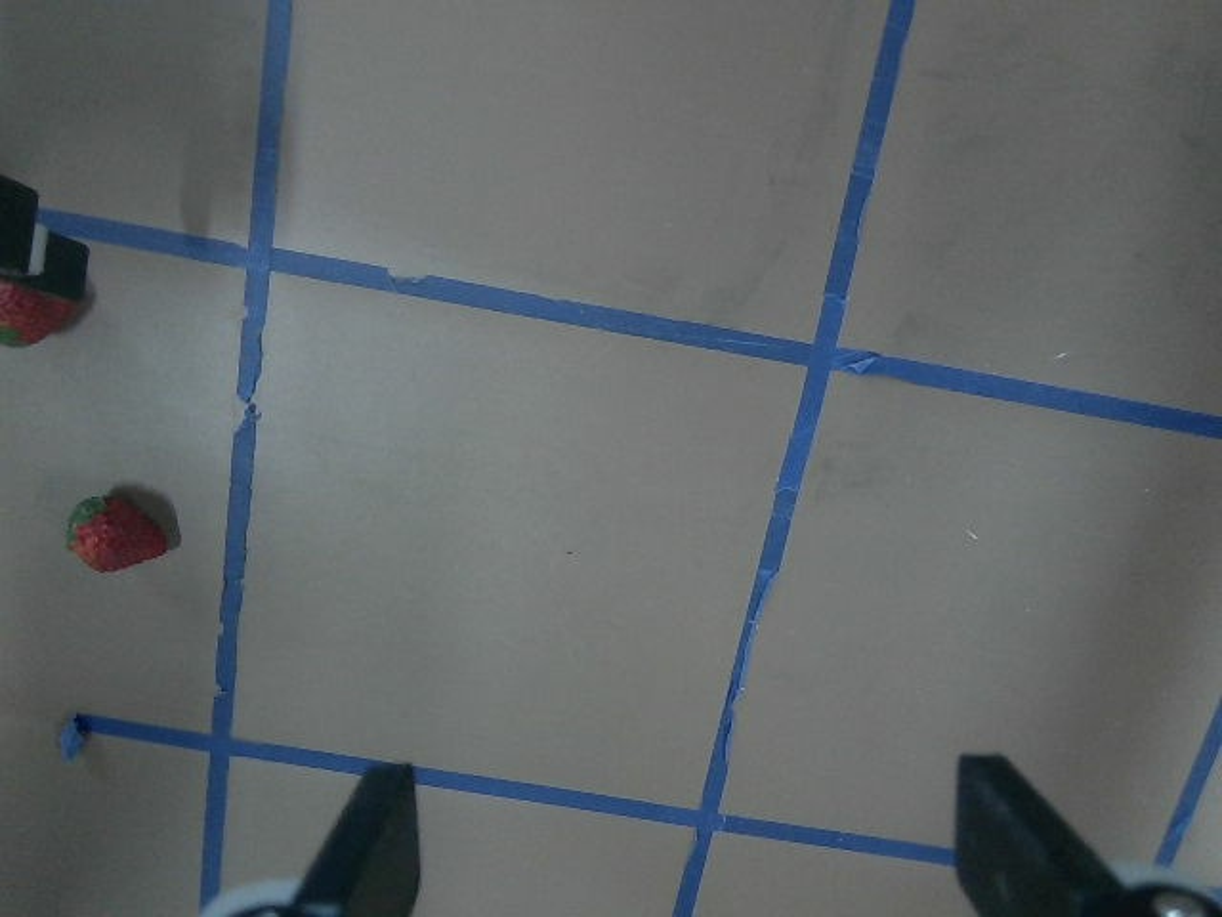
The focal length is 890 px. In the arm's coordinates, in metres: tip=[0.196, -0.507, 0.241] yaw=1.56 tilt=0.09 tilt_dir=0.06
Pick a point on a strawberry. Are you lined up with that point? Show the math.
Strawberry: at (111, 535)
Where the gripper would land: (642, 485)
Error right in the image ≈ -0.226 m
Error up in the image ≈ -0.012 m
Image right, in the arm's axes = (cos(yaw), sin(yaw)) = (cos(1.56), sin(1.56)) = (0.011, 1.000)
Image up, in the arm's axes = (-sin(yaw), cos(yaw)) = (-1.000, 0.011)
Move = error right × image right + error up × image up = -0.226 × (0.011, 1.000) + (-0.012) × (-1.000, 0.011) = (0.010, -0.226) m
New position = tip + move = (0.196, -0.507) + (0.010, -0.226) = (0.206, -0.733) m
Length of the move = √(0.010² + (-0.226)²) = 0.226 m
Lined up (within 0.02 m)? 0.226 ≥ 0.02, so no
